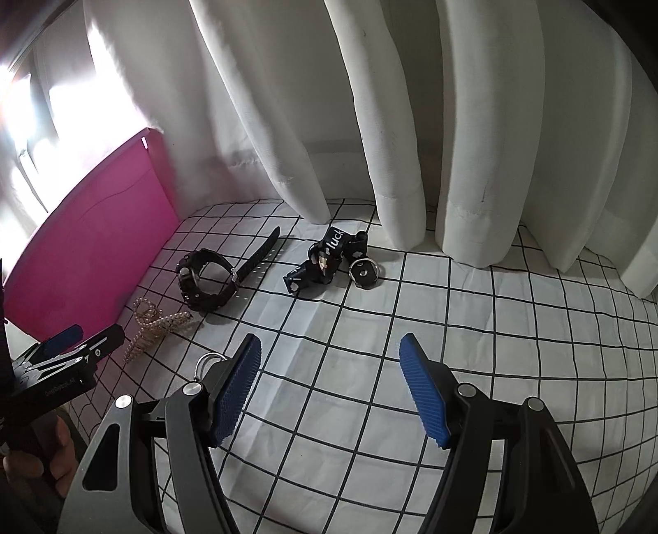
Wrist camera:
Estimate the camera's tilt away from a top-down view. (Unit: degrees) 42°
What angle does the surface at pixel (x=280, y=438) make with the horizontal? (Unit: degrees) 0°
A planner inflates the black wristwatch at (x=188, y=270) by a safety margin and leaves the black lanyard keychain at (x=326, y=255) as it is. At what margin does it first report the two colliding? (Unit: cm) 3.9 cm
